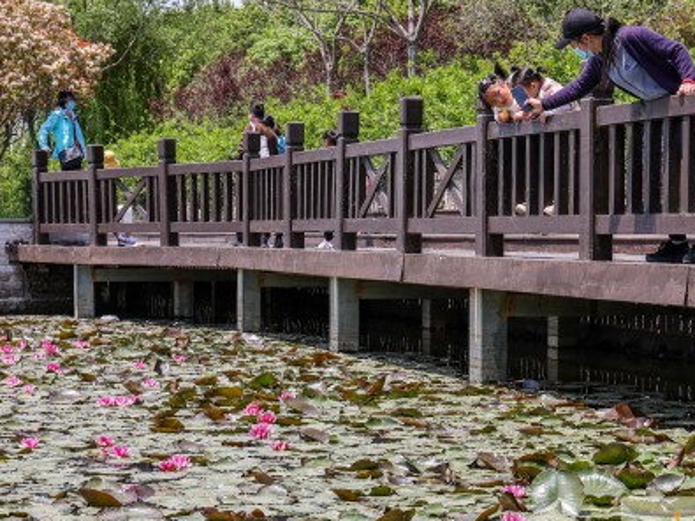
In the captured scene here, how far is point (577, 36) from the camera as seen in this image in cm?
838

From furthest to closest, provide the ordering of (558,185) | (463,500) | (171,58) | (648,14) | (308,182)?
1. (171,58)
2. (648,14)
3. (308,182)
4. (558,185)
5. (463,500)

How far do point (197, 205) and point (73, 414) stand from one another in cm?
760

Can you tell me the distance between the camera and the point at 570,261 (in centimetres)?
870

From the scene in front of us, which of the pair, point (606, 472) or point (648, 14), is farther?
point (648, 14)

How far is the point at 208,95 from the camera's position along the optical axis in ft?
132

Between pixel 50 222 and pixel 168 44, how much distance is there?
66.2 ft

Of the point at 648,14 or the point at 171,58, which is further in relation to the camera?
the point at 171,58

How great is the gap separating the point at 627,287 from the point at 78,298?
1006 cm

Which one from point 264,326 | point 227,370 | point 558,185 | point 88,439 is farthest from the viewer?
point 264,326

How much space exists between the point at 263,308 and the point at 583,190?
9.20 metres

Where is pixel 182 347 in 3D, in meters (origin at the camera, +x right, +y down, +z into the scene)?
(-1.41, 0.74, 12.48)

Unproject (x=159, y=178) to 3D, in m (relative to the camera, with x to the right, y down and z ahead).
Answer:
(-2.05, -0.89, 15.99)

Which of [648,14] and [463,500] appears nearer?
[463,500]

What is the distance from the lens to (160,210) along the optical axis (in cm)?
1587

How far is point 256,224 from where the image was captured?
14.1 meters

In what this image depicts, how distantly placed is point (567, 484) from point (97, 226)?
12.0 m

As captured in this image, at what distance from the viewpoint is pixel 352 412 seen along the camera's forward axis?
8.26m

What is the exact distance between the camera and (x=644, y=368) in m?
11.1

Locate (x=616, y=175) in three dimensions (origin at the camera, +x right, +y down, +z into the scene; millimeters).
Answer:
(1533, -486, 8360)

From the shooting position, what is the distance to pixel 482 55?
31127mm

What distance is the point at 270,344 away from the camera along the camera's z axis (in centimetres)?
1297

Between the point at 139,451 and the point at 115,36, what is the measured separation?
3141 centimetres
